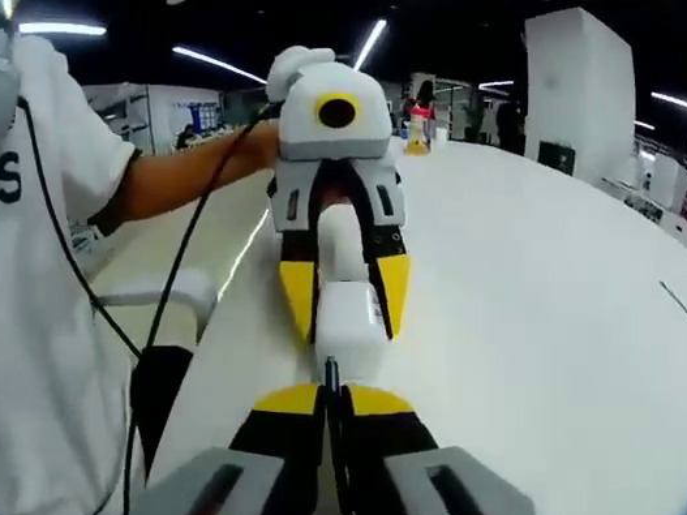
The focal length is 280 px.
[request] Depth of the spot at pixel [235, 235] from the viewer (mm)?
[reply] about 2143 mm
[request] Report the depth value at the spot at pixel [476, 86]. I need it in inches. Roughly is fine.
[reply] about 171 in
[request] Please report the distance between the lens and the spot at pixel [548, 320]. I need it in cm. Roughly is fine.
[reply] about 18 cm
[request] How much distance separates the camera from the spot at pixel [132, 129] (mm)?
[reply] about 3433 mm
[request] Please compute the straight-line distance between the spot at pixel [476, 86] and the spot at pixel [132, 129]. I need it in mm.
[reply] about 6613 mm
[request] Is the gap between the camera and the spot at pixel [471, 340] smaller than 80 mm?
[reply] no
